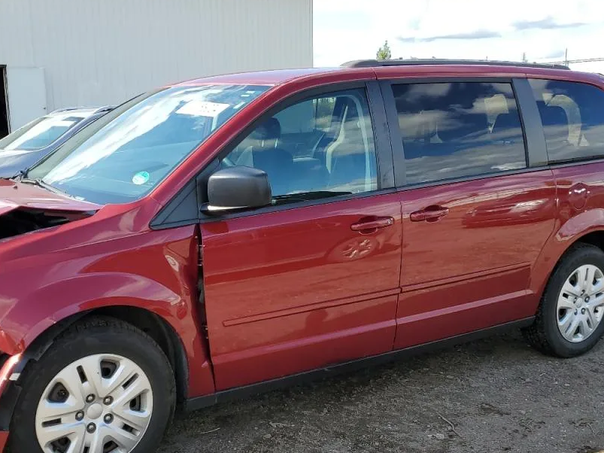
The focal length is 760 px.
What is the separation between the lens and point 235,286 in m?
3.58

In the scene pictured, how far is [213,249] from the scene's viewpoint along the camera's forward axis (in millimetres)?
3511

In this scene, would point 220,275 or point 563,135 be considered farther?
point 563,135

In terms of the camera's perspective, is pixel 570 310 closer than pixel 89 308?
No

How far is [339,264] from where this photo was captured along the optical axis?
3.93 meters

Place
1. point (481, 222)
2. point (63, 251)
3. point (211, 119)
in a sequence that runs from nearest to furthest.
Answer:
point (63, 251) < point (211, 119) < point (481, 222)

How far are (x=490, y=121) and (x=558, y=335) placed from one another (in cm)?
153

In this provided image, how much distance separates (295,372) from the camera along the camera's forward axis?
3914 mm

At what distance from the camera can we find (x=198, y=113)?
404cm

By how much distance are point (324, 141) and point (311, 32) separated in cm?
2408

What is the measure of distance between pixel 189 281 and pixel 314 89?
1.25 meters

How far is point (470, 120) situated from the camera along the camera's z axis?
15.3 ft

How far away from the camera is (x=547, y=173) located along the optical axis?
4.96 meters

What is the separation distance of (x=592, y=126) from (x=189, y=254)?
321 centimetres

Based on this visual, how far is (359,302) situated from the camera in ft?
13.3

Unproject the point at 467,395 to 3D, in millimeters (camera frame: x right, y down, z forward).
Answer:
(989, 1015, 4586)

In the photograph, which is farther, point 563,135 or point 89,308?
point 563,135

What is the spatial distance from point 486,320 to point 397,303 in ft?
2.78

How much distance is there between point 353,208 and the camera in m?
3.99

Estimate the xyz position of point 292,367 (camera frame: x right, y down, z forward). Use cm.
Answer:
(-5, 73, 389)

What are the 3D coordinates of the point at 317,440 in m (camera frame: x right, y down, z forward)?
(0.08, 1.10, 3.87)

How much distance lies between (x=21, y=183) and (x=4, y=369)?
4.88 feet

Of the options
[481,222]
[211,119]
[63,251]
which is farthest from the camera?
[481,222]
